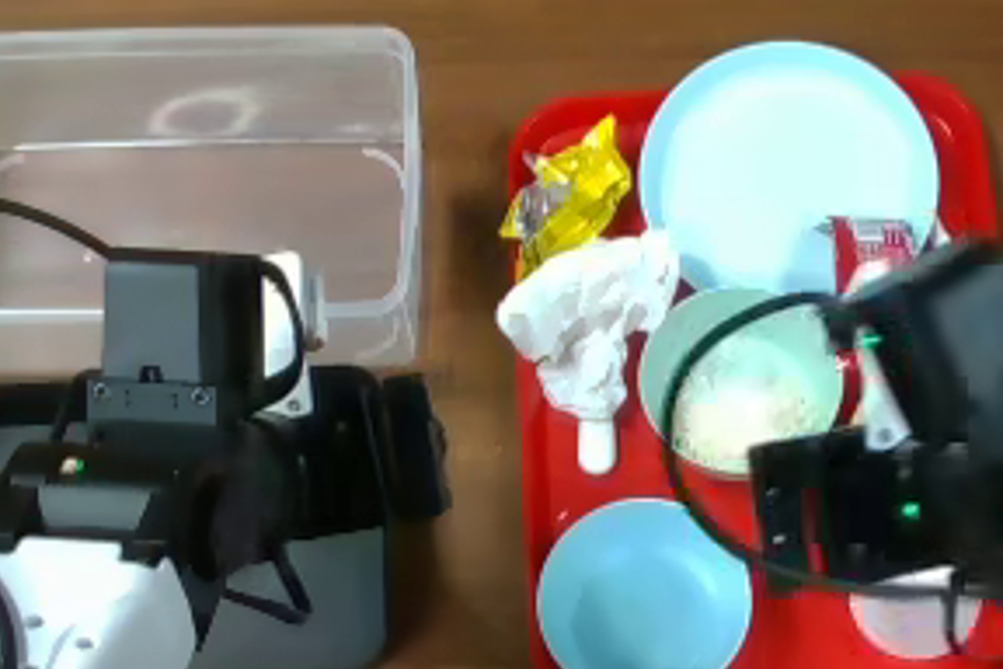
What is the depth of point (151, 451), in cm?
56.7
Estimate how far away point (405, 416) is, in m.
0.745
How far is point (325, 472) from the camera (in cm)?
72.3
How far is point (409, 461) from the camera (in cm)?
74.2
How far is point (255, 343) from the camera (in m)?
0.640
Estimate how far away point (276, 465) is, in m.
0.673
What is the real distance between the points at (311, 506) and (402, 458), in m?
0.050
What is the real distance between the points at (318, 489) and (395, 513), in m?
0.041
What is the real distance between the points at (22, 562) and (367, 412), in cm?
22.0
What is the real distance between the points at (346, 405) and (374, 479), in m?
0.035
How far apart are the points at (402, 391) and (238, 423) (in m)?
0.090
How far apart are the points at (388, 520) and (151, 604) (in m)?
0.211
